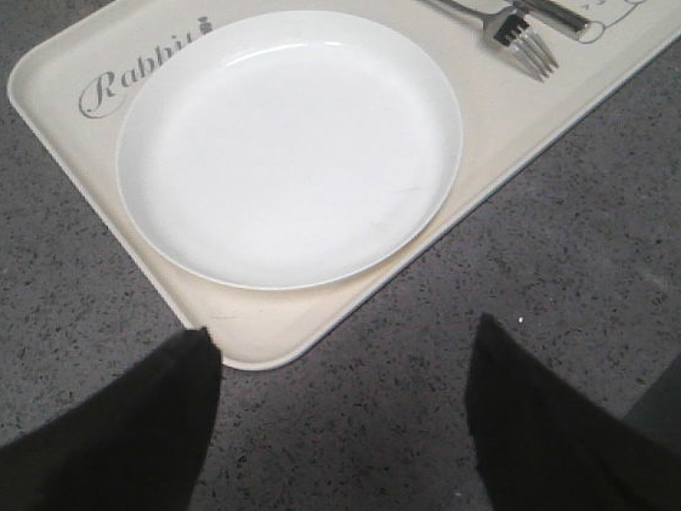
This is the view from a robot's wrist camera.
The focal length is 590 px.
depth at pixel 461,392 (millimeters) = 267
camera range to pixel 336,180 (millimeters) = 320
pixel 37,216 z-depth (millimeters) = 331
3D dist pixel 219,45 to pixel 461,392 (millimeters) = 244
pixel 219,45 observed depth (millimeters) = 357
